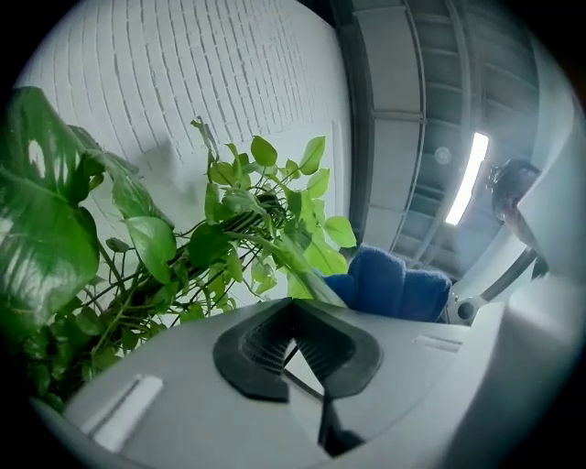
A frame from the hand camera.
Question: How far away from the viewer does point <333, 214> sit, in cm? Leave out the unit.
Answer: 187.8

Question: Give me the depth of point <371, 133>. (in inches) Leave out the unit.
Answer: 52.2

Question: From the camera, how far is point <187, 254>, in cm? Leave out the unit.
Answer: 21.4

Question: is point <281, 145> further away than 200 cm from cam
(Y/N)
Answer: N

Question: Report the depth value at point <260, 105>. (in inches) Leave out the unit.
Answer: 24.0

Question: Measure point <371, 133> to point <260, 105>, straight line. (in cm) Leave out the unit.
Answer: 140.7

